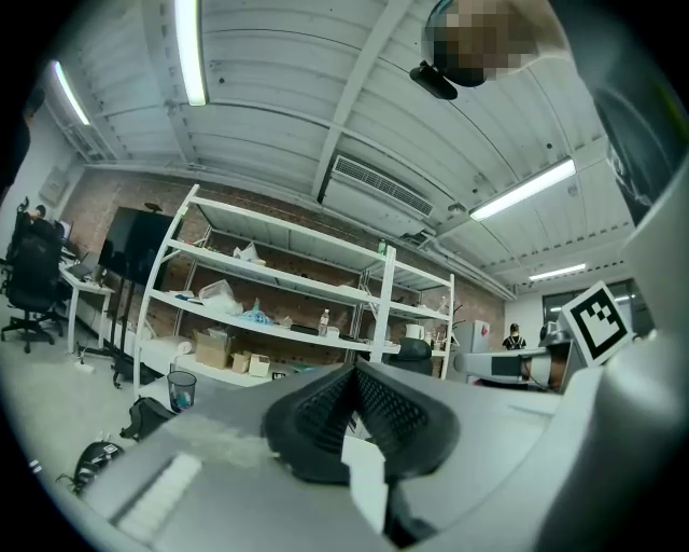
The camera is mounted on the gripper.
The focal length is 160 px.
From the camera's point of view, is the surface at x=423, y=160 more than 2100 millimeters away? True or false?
false
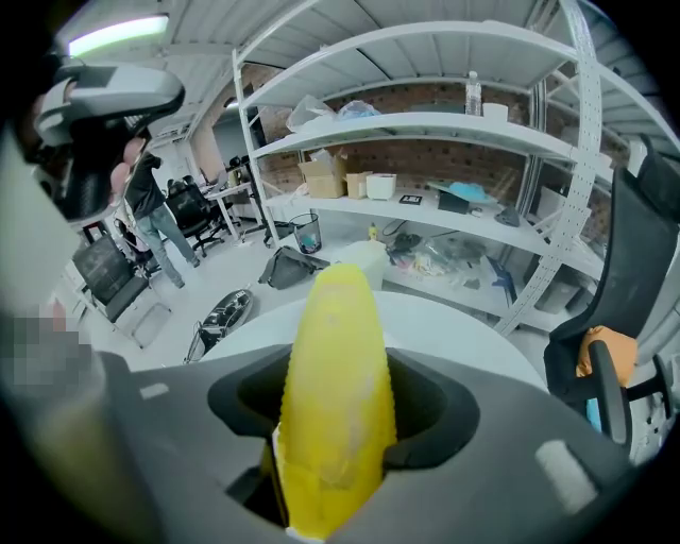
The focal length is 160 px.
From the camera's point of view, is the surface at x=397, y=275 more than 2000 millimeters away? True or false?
false
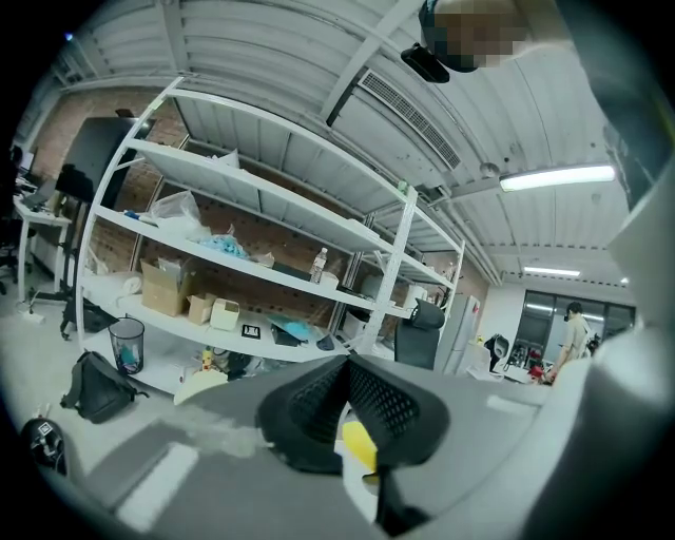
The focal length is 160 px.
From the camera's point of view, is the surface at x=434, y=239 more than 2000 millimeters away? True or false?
false
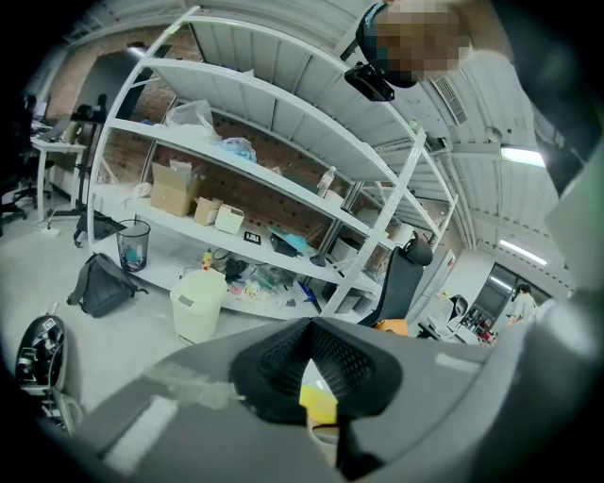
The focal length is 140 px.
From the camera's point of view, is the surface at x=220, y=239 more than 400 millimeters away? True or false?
true
